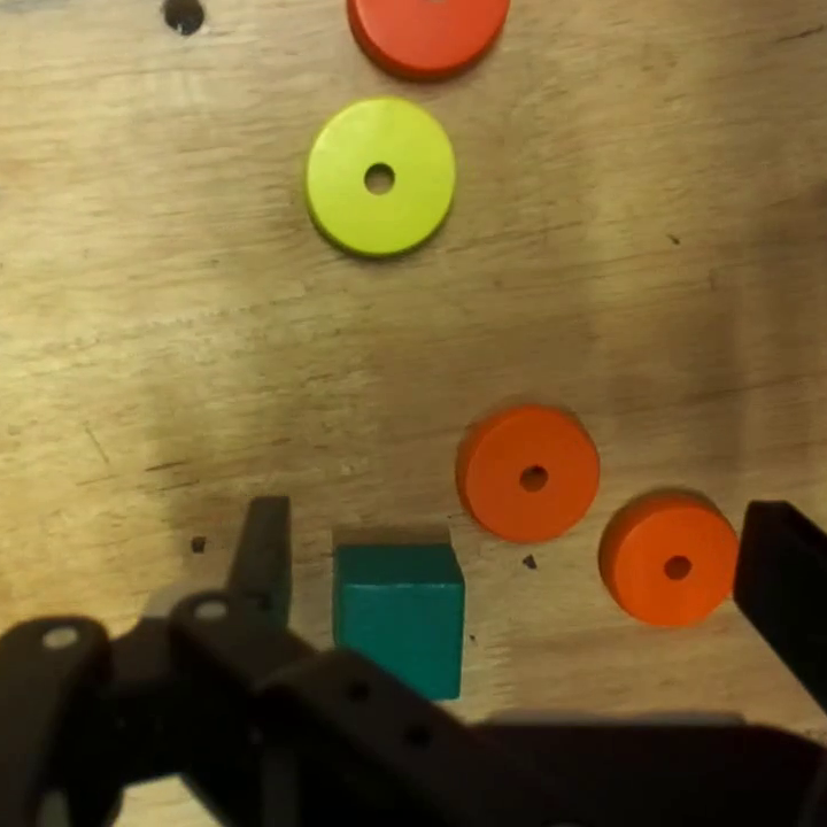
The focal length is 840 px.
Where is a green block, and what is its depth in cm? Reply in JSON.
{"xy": [402, 626], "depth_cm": 21.1}
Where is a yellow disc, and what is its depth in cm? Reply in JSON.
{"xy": [379, 177], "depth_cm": 20.1}
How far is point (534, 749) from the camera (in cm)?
8.8
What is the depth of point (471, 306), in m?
0.22
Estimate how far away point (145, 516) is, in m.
0.23
